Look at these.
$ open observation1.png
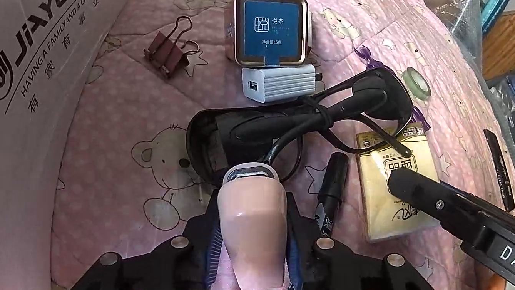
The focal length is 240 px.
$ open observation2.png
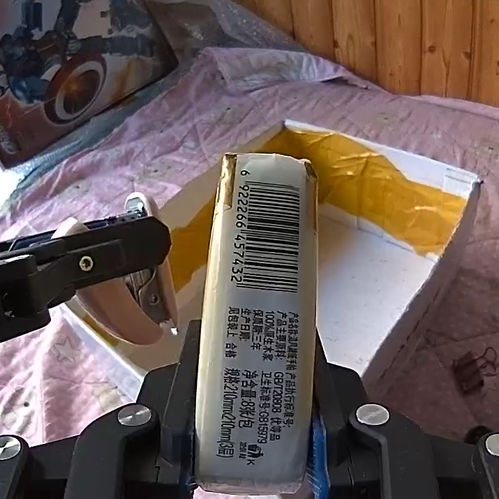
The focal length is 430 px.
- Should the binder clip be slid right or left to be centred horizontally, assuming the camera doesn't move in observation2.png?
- left
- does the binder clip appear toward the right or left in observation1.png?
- left
